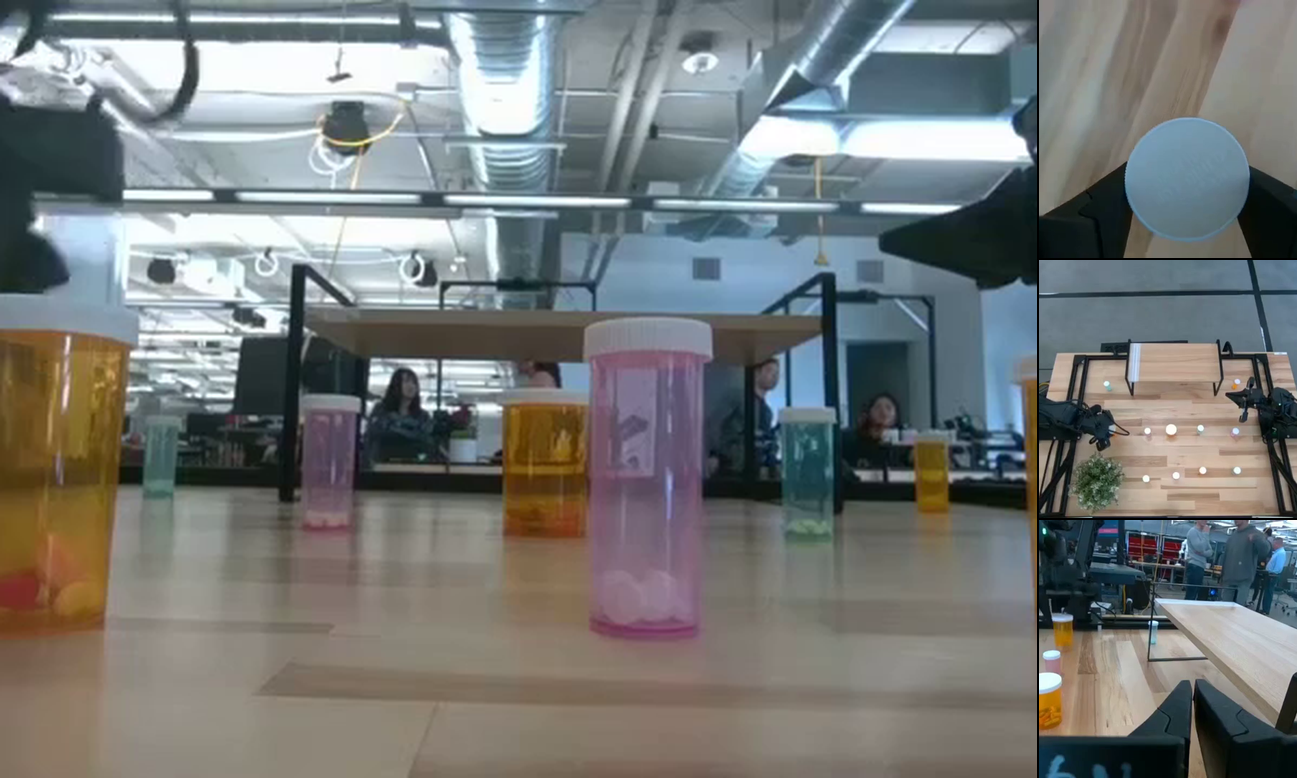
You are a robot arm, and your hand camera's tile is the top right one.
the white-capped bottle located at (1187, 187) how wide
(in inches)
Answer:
Around 2 inches, I'd say.
